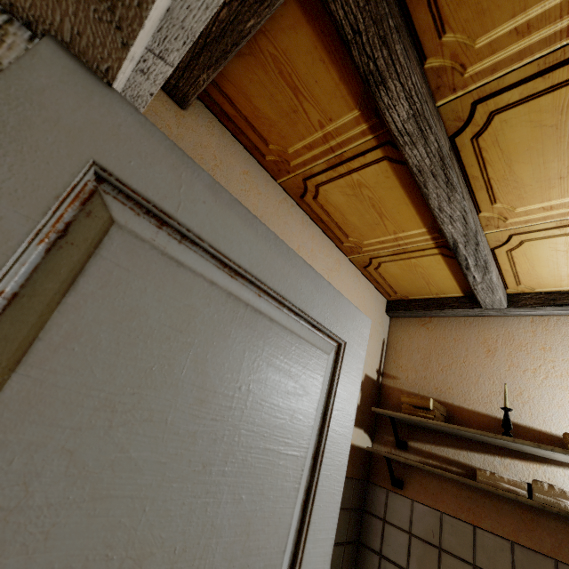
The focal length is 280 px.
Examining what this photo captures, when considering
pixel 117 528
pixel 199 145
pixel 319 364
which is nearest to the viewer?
pixel 117 528

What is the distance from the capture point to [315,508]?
2.57 feet

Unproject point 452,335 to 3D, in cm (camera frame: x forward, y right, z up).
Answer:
(225, 133, -40)

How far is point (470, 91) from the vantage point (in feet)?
3.41

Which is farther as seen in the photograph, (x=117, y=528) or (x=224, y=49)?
(x=224, y=49)

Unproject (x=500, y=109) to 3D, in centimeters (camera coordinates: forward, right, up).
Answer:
(106, 81, 65)

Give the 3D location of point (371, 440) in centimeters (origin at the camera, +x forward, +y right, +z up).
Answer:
(223, 68, -122)

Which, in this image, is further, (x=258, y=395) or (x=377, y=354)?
(x=377, y=354)

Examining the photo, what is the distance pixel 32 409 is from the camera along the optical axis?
394 millimetres

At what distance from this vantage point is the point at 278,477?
2.30 ft

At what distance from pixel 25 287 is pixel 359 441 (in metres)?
2.26

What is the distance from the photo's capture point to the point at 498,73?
3.19 ft

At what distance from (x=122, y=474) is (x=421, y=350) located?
7.71ft

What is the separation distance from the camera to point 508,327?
6.67 ft

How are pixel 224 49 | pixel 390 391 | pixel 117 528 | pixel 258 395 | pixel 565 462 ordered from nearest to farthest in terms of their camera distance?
pixel 117 528 → pixel 258 395 → pixel 224 49 → pixel 565 462 → pixel 390 391

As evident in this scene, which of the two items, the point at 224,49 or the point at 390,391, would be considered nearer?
the point at 224,49

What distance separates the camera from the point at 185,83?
120cm

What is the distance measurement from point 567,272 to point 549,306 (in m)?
0.27

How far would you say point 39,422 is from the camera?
398mm

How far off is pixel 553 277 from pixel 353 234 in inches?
49.2

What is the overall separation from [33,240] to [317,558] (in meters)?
1.00

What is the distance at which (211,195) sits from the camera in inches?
25.0

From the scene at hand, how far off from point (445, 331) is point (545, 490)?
1111 mm
